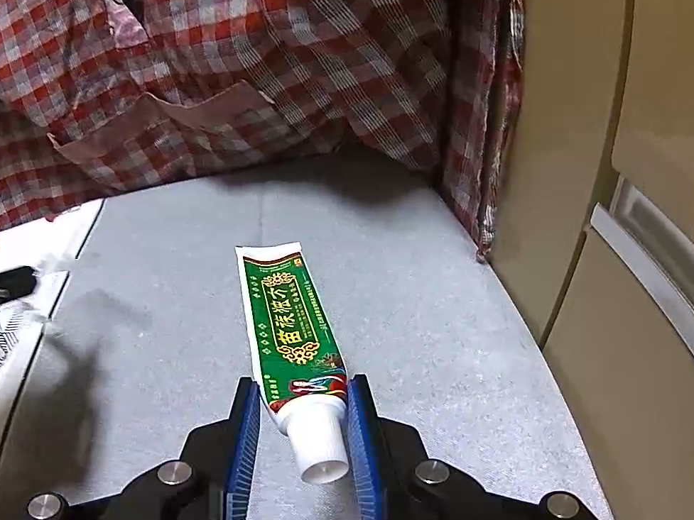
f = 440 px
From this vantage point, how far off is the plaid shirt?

321 millimeters.

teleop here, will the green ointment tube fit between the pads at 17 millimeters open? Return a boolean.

False

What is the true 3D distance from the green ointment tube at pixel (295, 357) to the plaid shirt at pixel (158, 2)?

361 millimeters.

